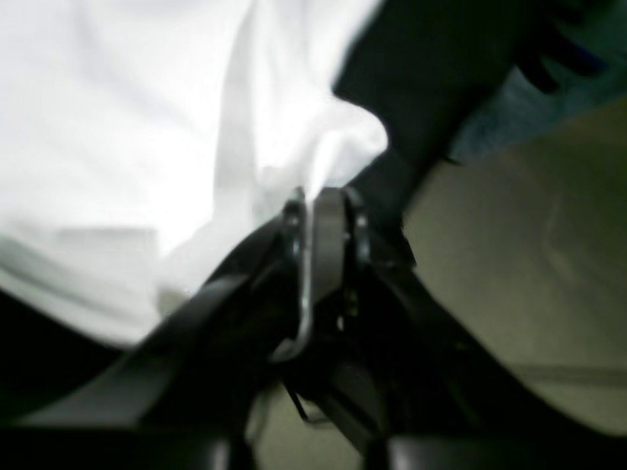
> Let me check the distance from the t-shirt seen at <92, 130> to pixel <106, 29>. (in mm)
I'd say 54 millimeters.
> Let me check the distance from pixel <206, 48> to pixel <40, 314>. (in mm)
I'd say 167 millimeters.
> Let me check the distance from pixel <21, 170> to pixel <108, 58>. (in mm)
I'd say 74 millimeters.
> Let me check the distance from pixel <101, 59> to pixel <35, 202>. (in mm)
I'd say 83 millimeters.
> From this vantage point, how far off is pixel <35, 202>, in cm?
It's 18.1 centimeters away.
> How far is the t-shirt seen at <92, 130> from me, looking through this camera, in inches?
About 7.6 inches.
